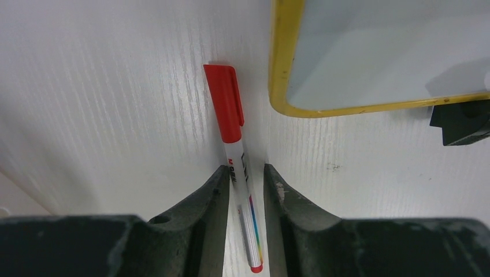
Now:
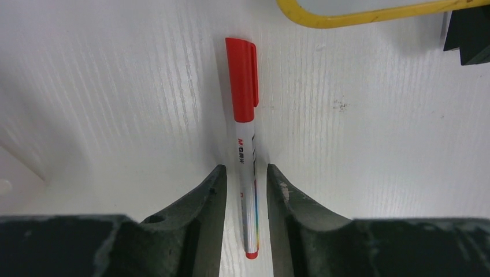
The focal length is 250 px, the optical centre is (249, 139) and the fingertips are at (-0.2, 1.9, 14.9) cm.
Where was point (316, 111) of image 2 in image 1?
[311, 170]
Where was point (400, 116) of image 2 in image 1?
[389, 177]
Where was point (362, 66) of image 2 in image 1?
[353, 135]
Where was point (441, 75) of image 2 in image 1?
[429, 145]
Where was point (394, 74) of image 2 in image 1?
[384, 140]
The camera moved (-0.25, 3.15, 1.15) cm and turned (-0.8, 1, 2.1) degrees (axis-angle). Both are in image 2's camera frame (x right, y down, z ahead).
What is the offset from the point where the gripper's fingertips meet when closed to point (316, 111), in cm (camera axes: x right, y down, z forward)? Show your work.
In image 1: (311, 170)
Lens distortion: small
With the camera's turn undone = (311, 170) rotated by (0.8, -1, -2.1) degrees = (307, 164)
Disparity in y = 164 - 111 = 53 px
Pixels from centre = 164 - 139 = 25 px
Depth = (focal length · move down - pixels from centre · move ahead) / disparity = (250 · 3.15 - 25 · 1.15) / 53 = (787.5 - 28.75) / 53 = 758.75 / 53 = 14.3 cm
Right of the camera = (x - centre x) · depth / focal length = (316 - 249) · 14.3 / 250 = 3.8 cm
Down from the camera = (y - centre y) · depth / focal length = (111 - 139) · 14.3 / 250 = -1.6 cm
Offset = (right, down, depth) - fingertips = (3.8, -1.6, 14.3) - (-0.2, 1.9, 14.9) = (4.0, -3.5, -0.6) cm
If I closed now, would that point be between the fingertips? no
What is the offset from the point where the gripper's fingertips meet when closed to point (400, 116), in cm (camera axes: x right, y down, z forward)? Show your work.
In image 1: (389, 177)
Lens distortion: small
With the camera's turn undone = (389, 177) rotated by (0.8, -1, -2.1) degrees = (384, 168)
Disparity in y = 168 - 116 = 52 px
Pixels from centre = 168 - 139 = 29 px
Depth = (focal length · move down - pixels from centre · move ahead) / disparity = (250 · 3.15 - 29 · 1.15) / 52 = (787.5 - 33.35) / 52 = 754.15 / 52 = 14.5 cm
Right of the camera = (x - centre x) · depth / focal length = (400 - 249) · 14.5 / 250 = 8.8 cm
Down from the camera = (y - centre y) · depth / focal length = (116 - 139) · 14.5 / 250 = -1.3 cm
Offset = (right, down, depth) - fingertips = (8.8, -1.3, 14.5) - (-0.2, 1.9, 14.9) = (9.0, -3.2, -0.4) cm
If I closed now, would that point be between the fingertips? no
